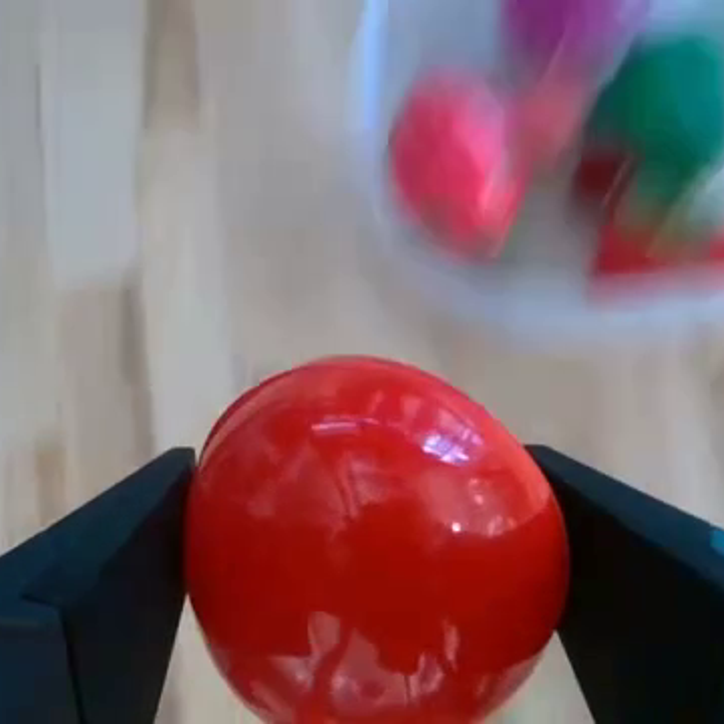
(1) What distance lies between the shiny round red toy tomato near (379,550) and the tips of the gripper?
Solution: About 0.032 meters.
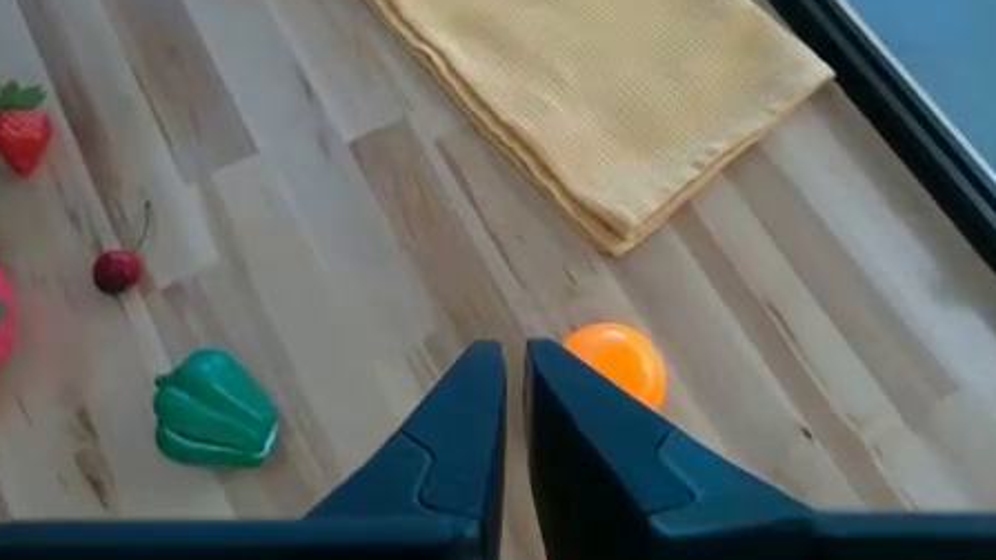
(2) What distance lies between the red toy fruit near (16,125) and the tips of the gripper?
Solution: About 0.372 meters.
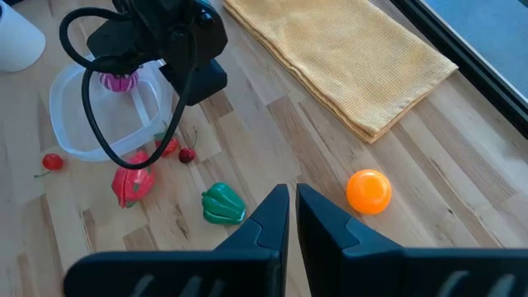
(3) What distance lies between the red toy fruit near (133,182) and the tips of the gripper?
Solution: About 0.308 meters.
